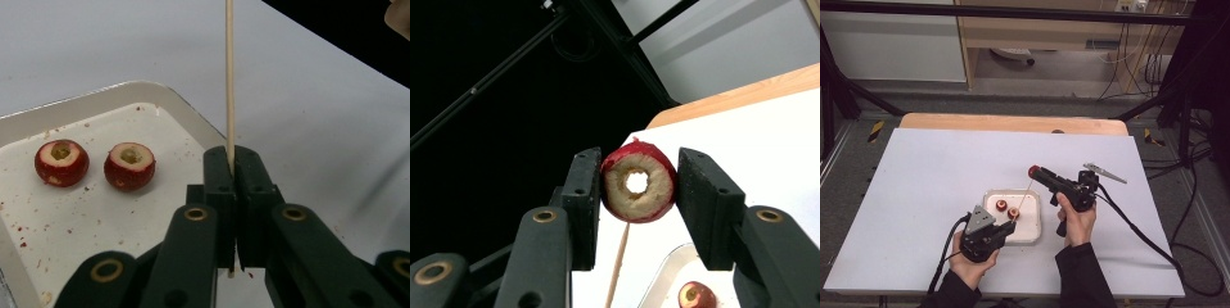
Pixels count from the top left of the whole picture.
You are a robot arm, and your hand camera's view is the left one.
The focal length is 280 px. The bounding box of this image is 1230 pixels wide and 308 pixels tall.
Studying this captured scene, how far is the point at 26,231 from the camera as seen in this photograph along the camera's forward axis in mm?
145

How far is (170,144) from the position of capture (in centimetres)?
21.2

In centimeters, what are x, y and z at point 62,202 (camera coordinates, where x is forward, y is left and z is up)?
(16.1, 8.4, -2.8)

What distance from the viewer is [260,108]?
0.906ft

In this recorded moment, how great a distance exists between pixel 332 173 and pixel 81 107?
20.8 cm

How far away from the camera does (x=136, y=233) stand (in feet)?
0.523

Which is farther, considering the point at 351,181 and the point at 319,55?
the point at 319,55

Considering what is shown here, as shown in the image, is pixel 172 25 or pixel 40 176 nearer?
pixel 40 176

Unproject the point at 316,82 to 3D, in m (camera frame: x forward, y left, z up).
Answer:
(0.339, -0.134, 0.086)

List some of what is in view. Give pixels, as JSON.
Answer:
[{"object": "thin skewer", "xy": [229, 77]}]

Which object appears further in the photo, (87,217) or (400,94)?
(400,94)

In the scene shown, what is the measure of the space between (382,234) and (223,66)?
0.222 meters

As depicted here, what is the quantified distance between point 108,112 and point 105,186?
71mm

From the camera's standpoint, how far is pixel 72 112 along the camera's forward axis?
0.200 metres

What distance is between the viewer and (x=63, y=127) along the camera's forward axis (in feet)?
0.652

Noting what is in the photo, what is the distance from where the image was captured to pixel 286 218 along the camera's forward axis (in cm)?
6.8

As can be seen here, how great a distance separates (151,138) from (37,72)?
122 millimetres

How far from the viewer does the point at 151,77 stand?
269mm
